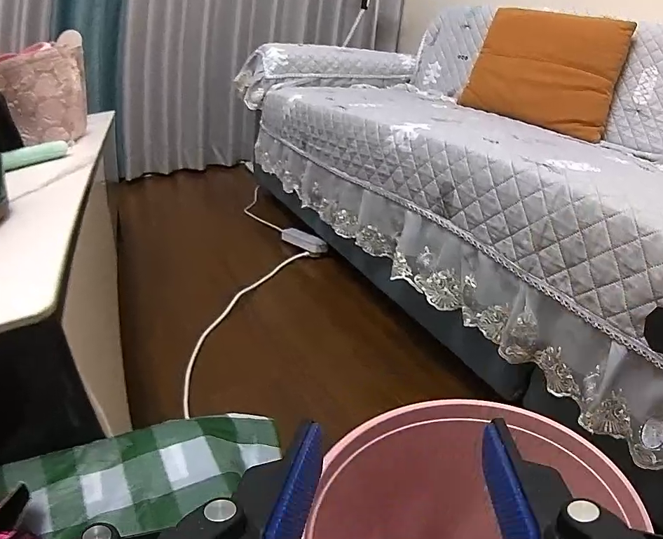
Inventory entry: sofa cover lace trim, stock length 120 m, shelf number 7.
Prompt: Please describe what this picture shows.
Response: A two-jawed gripper with blue pads is in a living room with a covered sofa, a cushion, a white cable on a dark floor and long curtains.

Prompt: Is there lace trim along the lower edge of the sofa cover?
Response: Yes, lace trim hangs along the lower edge of the sofa cover.

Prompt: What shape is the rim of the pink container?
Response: The rim is round.

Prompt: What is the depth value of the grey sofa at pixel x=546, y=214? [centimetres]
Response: 50.3 cm

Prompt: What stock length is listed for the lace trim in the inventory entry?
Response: The listed stock length is 120 m.

